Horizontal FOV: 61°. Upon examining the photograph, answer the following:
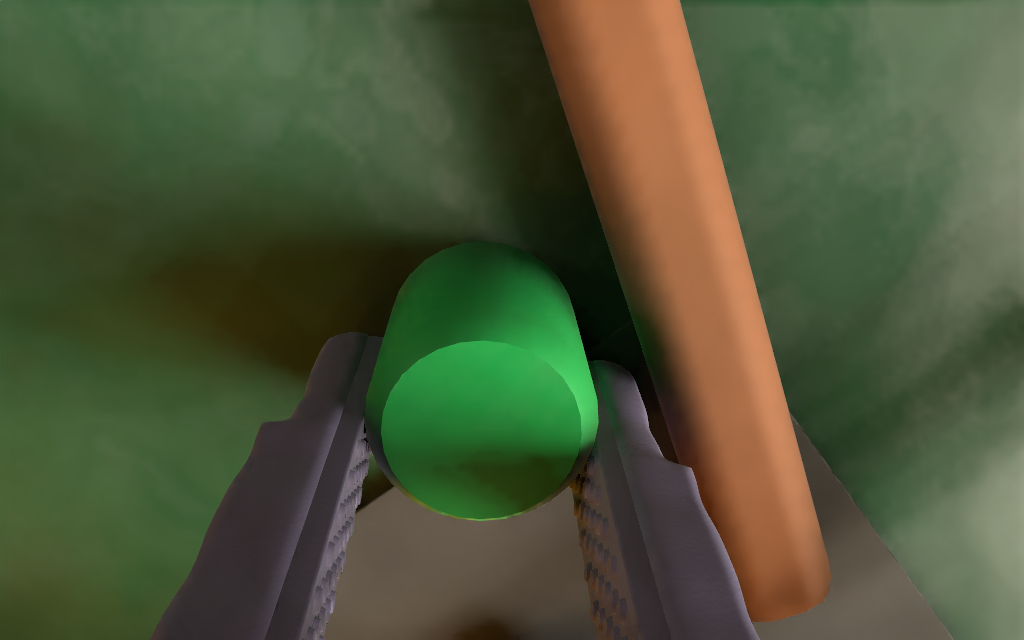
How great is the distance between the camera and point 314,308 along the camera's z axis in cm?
16.7

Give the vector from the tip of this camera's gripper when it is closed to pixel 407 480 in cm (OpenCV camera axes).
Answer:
(-0.9, 1.2, -3.5)

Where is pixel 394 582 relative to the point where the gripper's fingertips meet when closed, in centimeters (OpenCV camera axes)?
(-1.8, 4.3, 1.7)

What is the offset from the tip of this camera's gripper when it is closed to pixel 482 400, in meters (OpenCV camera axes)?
(0.002, -0.001, -0.039)

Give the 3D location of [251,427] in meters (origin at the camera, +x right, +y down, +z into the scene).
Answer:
(-0.053, 0.022, 0.176)

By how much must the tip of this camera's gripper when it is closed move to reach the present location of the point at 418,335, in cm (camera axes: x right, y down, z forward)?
(-0.7, -1.1, -4.0)

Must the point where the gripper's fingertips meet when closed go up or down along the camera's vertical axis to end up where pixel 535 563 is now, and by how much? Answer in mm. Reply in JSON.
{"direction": "down", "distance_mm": 39}

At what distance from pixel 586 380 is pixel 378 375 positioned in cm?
3.1

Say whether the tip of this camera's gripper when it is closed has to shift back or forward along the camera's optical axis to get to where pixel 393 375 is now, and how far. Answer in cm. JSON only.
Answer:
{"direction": "back", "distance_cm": 4.0}

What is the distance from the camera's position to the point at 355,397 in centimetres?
13.8

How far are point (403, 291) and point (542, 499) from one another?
47 mm

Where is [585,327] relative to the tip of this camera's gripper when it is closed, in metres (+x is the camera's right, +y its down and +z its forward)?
(0.021, -0.011, 0.002)

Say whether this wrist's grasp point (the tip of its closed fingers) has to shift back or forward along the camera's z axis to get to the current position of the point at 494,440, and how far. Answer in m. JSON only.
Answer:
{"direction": "back", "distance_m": 0.037}

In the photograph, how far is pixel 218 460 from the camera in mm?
178

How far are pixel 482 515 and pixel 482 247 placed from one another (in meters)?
0.050

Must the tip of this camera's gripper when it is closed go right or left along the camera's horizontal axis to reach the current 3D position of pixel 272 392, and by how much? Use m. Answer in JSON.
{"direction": "left", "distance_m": 0.041}

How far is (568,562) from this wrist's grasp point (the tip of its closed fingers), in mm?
46

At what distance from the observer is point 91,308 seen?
0.545 ft

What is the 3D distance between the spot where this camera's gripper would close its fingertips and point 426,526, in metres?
0.034

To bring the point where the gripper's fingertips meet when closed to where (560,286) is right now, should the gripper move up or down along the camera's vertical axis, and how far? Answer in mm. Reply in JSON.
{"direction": "up", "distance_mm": 19}
